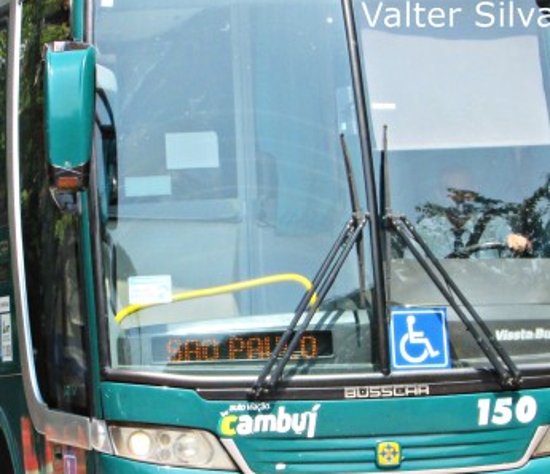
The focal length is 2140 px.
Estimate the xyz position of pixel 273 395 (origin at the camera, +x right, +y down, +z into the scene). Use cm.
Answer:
(-1, 68, 923)

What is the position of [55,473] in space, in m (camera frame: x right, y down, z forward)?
(-1.05, 1.12, 10.12)

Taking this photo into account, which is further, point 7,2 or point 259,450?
point 7,2

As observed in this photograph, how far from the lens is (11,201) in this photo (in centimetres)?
1063

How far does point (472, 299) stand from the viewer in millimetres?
9540

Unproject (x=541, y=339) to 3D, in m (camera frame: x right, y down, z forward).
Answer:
(1.19, 0.46, 9.59)

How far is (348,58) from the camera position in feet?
32.3

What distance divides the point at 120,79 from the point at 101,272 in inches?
36.1

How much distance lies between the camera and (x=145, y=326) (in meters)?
9.43

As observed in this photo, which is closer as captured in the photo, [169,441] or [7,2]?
[169,441]

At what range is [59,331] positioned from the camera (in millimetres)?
9940

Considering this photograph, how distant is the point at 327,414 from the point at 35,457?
185cm

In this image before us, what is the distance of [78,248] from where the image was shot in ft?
31.8

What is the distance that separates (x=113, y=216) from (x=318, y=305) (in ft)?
3.32

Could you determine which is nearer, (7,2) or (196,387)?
(196,387)

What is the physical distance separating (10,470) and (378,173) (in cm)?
304

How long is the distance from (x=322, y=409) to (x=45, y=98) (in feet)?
6.00

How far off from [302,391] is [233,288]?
22.0 inches

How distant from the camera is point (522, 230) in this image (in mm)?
9746

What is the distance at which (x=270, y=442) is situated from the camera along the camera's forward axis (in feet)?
30.3

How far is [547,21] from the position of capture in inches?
401
